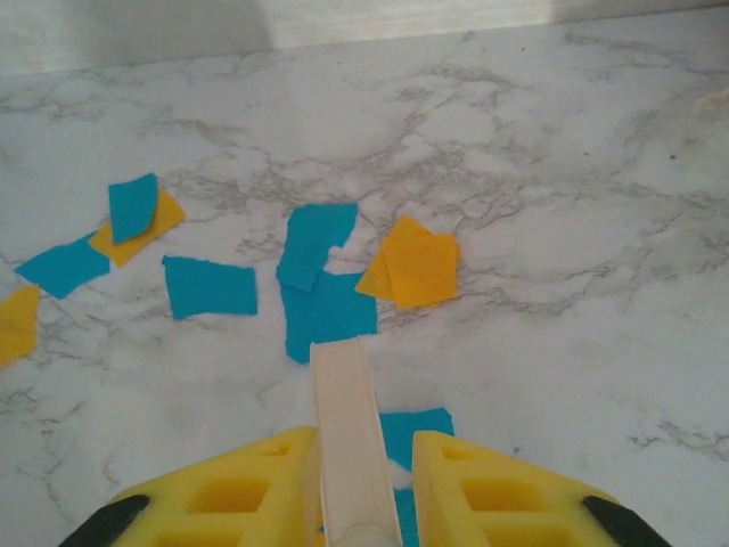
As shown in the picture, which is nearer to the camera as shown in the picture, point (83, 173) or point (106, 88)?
point (83, 173)

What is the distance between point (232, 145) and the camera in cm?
36.3

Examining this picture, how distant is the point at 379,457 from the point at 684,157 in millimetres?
346

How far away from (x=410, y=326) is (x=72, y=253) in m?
0.258

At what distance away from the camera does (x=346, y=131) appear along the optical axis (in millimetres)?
358

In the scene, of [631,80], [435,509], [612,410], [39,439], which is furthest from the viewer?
[631,80]

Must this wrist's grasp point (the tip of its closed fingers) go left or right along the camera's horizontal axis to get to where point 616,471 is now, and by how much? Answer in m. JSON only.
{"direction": "right", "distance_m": 0.140}

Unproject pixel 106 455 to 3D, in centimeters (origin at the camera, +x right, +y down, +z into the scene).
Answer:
(-15.9, 11.0, 27.4)

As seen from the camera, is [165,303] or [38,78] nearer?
[165,303]

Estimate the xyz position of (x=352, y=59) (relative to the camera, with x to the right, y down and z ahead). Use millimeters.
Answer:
(-10, -190, 390)

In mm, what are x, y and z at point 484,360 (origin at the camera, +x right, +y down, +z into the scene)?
(75, 52, 278)

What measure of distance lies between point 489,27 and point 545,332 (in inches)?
10.82

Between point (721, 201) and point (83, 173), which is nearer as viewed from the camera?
point (721, 201)

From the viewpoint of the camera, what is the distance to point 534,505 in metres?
0.066

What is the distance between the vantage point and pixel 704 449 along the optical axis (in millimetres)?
248

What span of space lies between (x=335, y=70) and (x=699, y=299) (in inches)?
12.75

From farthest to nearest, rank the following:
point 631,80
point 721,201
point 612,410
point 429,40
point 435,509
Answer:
point 429,40 > point 631,80 > point 721,201 > point 612,410 > point 435,509

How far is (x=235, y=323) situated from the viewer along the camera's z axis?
30.2 centimetres

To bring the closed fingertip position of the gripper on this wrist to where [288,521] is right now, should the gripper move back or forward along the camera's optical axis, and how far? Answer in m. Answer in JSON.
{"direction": "back", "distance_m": 0.031}

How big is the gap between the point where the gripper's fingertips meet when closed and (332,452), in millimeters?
8

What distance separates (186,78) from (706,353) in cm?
44.9

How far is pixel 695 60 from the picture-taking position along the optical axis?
0.358m

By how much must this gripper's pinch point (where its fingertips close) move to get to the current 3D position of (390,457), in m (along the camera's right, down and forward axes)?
(0.014, 0.069, 0.167)

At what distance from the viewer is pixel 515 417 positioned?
0.263 meters

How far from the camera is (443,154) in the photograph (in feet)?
1.122

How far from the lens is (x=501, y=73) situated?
37.0 centimetres

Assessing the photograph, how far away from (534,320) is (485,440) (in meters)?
0.081
